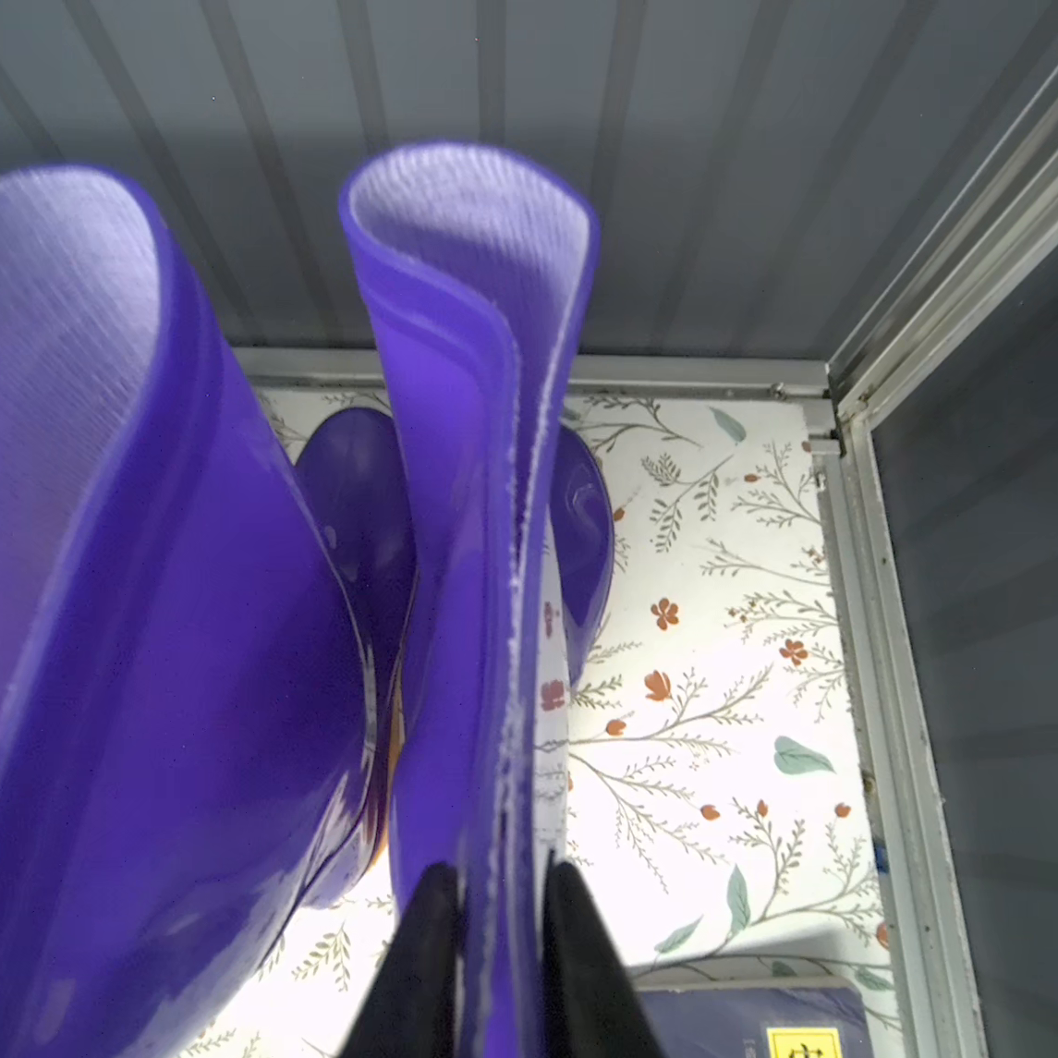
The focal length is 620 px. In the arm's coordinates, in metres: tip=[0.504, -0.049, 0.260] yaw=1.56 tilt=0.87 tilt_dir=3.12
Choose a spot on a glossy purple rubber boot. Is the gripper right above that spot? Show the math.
Glossy purple rubber boot: at (470, 233)
Where the gripper would land: (511, 899)
Gap right in the image ≈ -0.009 m
Gap up in the image ≈ 0.100 m
Image right, in the arm's axes = (cos(yaw), sin(yaw)) = (cos(1.56), sin(1.56)) = (0.011, 1.000)
Image up, in the arm's axes = (-sin(yaw), cos(yaw)) = (-1.000, 0.011)
Move = gap right × image right + gap up × image up = -0.009 × (0.011, 1.000) + 0.100 × (-1.000, 0.011) = (-0.100, -0.008) m
Goal = tip + move = (0.504, -0.049) + (-0.100, -0.008) = (0.404, -0.057) m
Distance to move = √((-0.100)² + (-0.008)²) = 0.100 m
Lined up (within 0.02 m)? 0.100 ≥ 0.02, so no
